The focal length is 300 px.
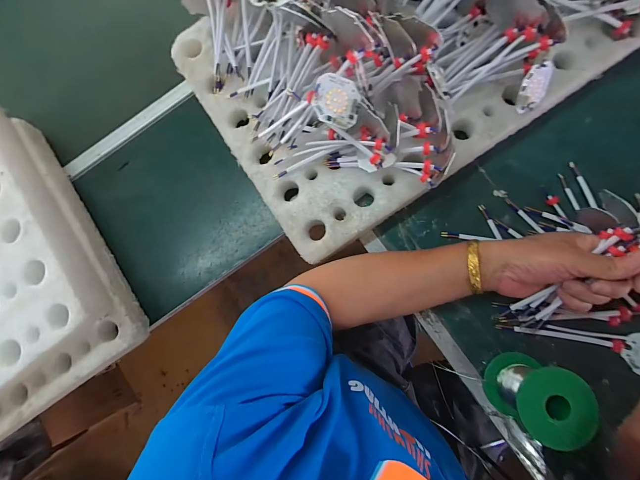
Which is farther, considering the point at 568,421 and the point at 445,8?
the point at 445,8

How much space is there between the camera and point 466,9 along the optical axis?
362mm

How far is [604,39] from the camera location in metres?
0.34

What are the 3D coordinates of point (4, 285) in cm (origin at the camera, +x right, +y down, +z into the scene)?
(-36.1, 5.2, 34.8)

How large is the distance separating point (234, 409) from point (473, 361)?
0.29m

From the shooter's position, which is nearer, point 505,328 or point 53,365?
point 505,328

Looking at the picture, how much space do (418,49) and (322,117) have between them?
0.409ft

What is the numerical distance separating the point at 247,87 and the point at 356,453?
400 mm

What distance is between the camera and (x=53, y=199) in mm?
398

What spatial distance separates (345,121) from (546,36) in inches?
8.31

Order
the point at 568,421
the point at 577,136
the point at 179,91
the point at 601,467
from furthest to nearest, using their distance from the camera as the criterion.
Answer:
1. the point at 179,91
2. the point at 577,136
3. the point at 601,467
4. the point at 568,421

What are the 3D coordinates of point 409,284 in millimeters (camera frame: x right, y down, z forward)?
(95, 47, 323)

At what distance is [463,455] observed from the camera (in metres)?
0.48

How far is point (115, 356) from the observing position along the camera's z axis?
14.74 inches

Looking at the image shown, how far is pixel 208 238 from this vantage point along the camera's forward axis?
0.42 metres

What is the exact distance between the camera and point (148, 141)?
17.38 inches

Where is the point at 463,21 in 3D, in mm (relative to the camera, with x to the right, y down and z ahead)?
(169, -258, 357)

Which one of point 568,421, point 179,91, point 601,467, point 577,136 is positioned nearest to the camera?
point 568,421

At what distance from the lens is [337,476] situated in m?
0.18

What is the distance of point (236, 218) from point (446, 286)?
0.910ft

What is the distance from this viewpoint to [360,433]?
0.21 metres

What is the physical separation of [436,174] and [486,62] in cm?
13.4

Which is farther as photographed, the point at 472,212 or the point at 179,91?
the point at 179,91
